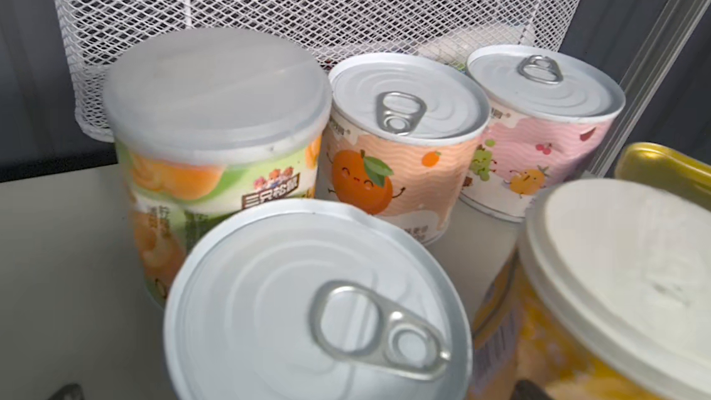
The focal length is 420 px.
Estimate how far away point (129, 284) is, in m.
0.178
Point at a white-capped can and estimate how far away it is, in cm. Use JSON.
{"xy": [316, 329], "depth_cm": 10.2}
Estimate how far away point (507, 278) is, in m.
0.131
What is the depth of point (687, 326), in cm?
9.4
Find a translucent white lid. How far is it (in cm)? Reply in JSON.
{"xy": [212, 94], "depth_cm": 13.2}
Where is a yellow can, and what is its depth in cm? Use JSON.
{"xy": [639, 309], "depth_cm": 9.7}
